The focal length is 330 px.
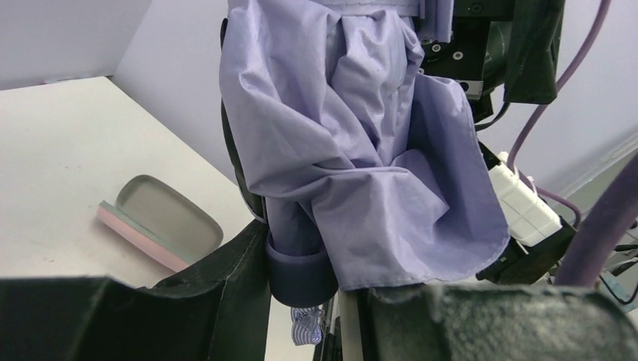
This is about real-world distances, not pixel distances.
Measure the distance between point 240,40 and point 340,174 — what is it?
1.72 inches

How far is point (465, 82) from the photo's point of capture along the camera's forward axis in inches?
8.00

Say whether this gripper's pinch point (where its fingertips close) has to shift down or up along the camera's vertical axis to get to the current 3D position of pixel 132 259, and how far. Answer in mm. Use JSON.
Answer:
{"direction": "down", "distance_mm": 97}

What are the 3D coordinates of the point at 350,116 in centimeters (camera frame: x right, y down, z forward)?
(0.9, -1.8, 8.8)

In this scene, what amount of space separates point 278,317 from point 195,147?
827 mm

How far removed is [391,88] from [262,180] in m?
0.05

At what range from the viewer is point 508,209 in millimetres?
377

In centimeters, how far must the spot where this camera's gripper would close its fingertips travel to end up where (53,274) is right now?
42.6

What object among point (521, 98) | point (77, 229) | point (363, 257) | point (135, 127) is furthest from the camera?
point (135, 127)

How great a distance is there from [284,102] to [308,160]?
0.02 meters

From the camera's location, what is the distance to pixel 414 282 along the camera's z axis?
0.263 feet

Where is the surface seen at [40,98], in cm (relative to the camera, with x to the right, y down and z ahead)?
(-49.4, -15.4, 57.3)

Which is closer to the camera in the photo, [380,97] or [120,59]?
[380,97]

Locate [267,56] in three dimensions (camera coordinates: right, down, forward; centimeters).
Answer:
(-1.3, -3.5, 8.8)

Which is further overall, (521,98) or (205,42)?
(205,42)

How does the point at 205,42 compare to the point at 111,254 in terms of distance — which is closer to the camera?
the point at 111,254

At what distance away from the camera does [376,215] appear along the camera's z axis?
81mm

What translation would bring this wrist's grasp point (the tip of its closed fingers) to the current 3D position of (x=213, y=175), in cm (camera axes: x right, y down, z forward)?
(-24.0, -3.8, 61.8)

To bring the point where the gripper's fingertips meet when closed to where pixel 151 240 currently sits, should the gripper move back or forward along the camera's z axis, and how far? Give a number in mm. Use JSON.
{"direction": "forward", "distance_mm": 315}

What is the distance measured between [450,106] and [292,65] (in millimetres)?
49

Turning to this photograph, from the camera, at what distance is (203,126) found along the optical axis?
0.81 m

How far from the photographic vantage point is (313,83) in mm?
86

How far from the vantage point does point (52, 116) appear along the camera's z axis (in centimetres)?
56.5

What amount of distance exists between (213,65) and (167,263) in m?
0.47

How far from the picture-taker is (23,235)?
412 millimetres

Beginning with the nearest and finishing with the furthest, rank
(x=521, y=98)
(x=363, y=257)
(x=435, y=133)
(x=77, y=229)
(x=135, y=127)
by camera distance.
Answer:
(x=363, y=257) < (x=435, y=133) < (x=521, y=98) < (x=77, y=229) < (x=135, y=127)

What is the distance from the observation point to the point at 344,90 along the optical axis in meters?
0.09
